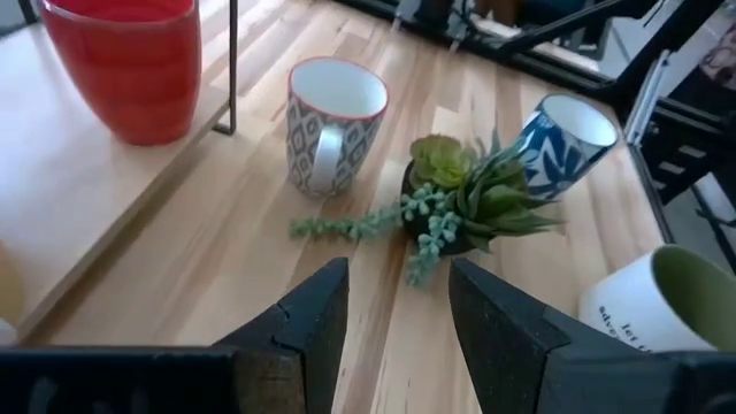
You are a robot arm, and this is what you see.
how far forward along the gripper's axis is the red mug relative to the finger tips
[a] 0.07 metres
[b] 0.31 metres
[c] 0.14 metres
[c]

To grab the red mug, do I steer left or right?
[a] left
[b] right
[a]

To center the gripper's aim on the red mug, which vertical direction in the camera picture?
[a] down
[b] up
[b]

